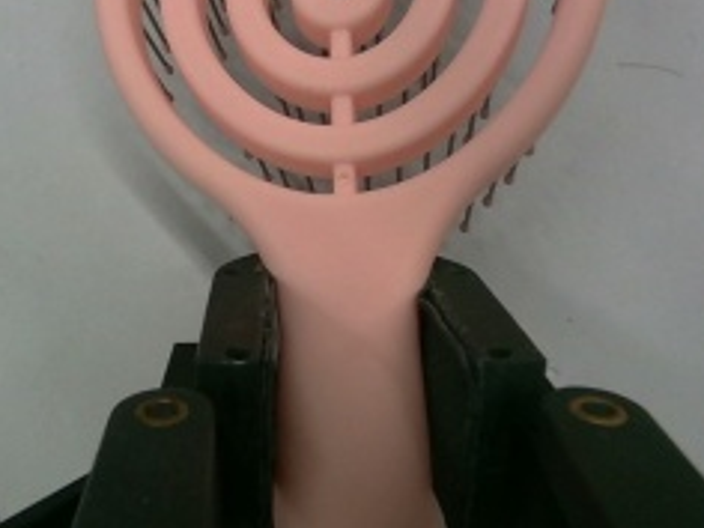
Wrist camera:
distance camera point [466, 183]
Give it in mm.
around 78 mm

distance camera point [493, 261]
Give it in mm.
around 118 mm

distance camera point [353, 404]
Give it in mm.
around 76 mm

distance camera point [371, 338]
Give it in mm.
around 76 mm

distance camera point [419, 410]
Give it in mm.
around 78 mm

